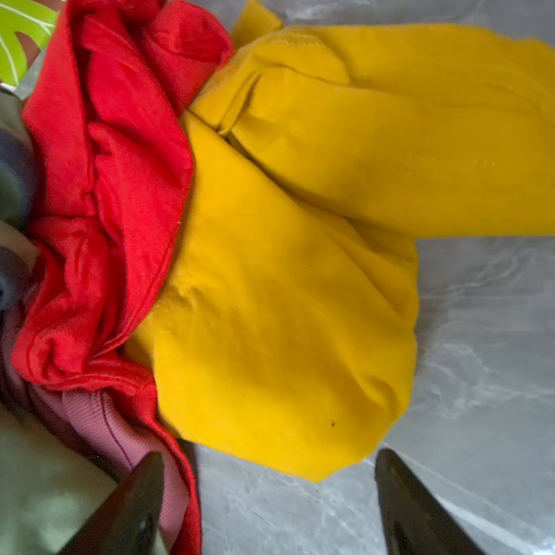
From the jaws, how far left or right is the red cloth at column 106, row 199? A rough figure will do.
Left: 86 mm
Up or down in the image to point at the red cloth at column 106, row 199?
Up
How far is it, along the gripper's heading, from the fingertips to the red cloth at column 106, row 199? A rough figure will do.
117 mm
